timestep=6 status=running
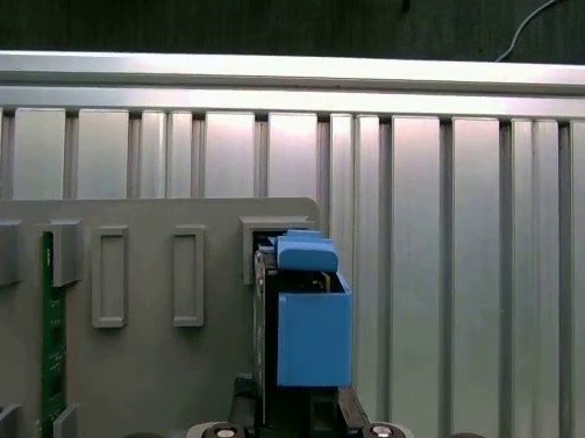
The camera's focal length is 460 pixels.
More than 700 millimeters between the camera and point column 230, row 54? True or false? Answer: true
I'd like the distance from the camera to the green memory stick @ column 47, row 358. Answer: 251 millimeters
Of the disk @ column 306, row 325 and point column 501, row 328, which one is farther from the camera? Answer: point column 501, row 328
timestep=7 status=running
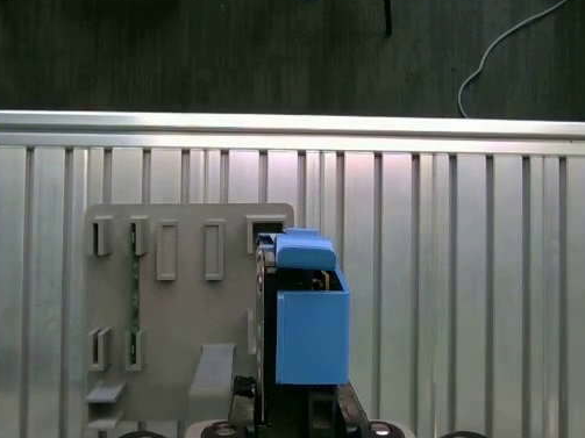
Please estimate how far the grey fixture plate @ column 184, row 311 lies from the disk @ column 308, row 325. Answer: 366 millimeters
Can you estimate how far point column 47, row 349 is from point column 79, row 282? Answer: 75 millimeters
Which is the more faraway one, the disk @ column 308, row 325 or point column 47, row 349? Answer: point column 47, row 349
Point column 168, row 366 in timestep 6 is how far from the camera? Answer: 276 millimeters
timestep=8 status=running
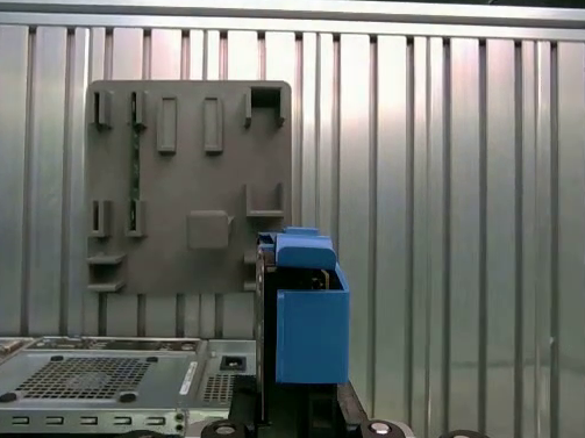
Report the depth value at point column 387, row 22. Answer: 490 millimeters
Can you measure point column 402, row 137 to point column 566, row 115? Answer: 184 millimeters
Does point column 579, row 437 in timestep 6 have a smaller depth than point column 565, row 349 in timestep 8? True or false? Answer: true
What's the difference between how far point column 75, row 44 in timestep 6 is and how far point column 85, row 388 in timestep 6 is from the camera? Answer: 795 millimeters
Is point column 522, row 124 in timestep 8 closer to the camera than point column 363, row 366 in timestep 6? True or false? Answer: false
